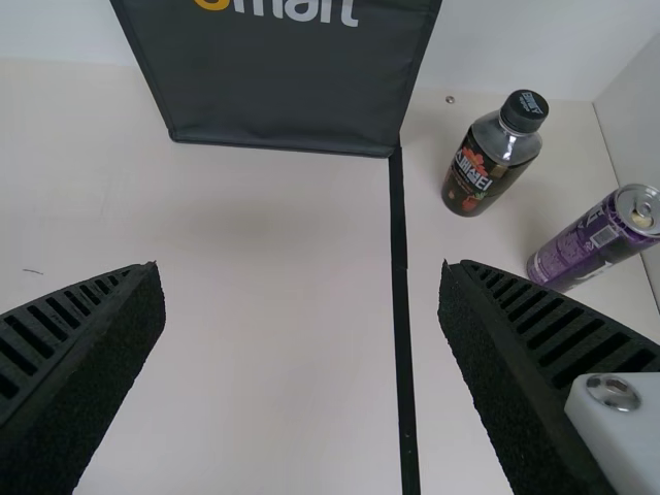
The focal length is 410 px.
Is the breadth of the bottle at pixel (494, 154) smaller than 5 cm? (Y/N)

N

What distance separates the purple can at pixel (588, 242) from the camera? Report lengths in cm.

I'd estimate 38.4 cm.

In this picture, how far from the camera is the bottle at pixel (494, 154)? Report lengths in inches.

The depth is 16.1 in.

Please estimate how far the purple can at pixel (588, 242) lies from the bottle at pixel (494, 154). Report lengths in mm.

About 123 mm.

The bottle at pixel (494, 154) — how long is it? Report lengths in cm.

It's 16.3 cm long.

